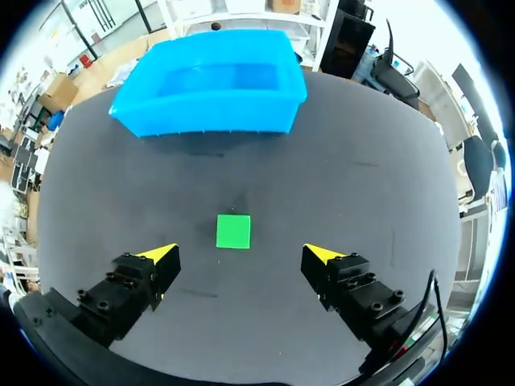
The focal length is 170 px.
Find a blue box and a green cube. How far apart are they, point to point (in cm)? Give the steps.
Blue box: at (210, 80), depth ≈ 22.4 cm
Green cube: at (234, 230), depth ≈ 14.3 cm
Gap across the image ≈ 21.0 cm
Depth gap = 22.4 − 14.3 = 8.1 cm
Distance = √(gap across the image² + depth gap²) = √(21.0² + 8.1²) = 22.5 cm
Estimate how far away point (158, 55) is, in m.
0.196
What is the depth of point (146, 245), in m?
0.164
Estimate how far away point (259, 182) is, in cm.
18.2
